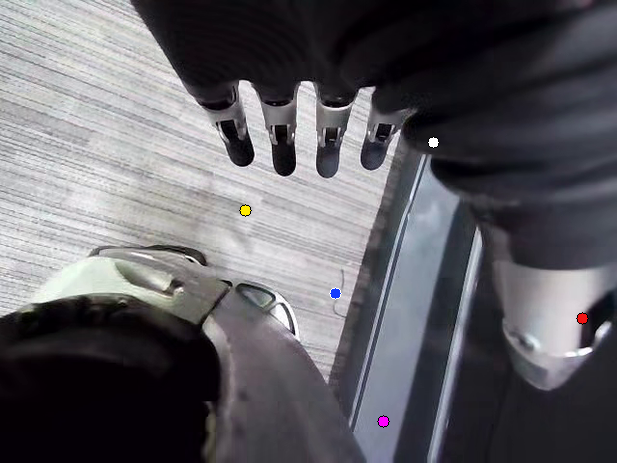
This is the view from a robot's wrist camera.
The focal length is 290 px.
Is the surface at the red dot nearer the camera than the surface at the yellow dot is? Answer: Yes
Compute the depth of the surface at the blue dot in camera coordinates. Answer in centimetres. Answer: 63.8 cm
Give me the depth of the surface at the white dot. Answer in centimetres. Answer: 6.7 cm
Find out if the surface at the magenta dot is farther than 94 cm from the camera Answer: No
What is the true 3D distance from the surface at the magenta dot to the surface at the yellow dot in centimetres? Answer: 46.5 cm
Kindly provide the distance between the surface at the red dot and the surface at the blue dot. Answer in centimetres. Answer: 57.3 cm
